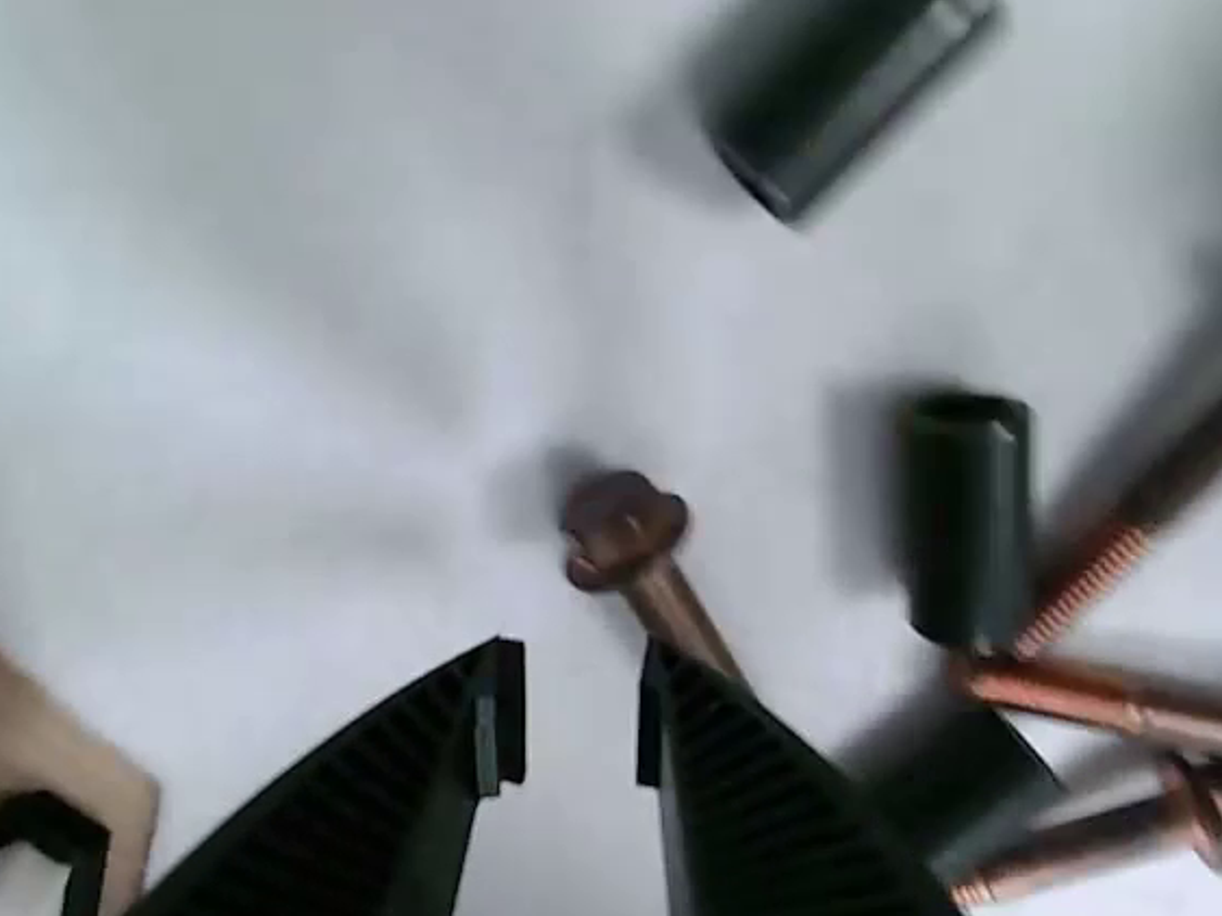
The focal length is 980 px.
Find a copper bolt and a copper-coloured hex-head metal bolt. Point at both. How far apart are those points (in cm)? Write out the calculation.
Copper bolt: pixel (1099, 697), depth ~ 16.5 cm
Copper-coloured hex-head metal bolt: pixel (1205, 812), depth ~ 17.0 cm
Gap in the image plane ~ 3.0 cm
Depth gap = 17.0 - 16.5 = 0.5 cm
Straight-line distance = sqrt(gap in the image plane**2 + depth gap**2) = sqrt(3.0**2 + 0.5**2) = 3.0 cm
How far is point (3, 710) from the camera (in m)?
0.160
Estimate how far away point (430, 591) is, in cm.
16.3
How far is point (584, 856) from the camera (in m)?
0.185
